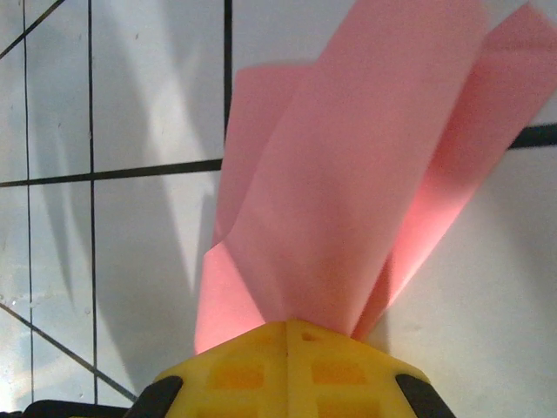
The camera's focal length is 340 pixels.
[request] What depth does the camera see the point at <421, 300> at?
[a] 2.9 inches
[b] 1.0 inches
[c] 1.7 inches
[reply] a
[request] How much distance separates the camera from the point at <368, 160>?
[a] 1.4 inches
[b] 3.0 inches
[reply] b
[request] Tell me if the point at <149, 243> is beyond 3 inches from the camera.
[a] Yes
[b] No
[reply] a
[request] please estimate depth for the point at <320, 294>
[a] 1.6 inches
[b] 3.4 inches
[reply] b
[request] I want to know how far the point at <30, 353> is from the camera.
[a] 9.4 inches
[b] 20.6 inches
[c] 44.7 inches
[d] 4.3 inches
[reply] a
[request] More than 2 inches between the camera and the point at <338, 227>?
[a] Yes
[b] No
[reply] a
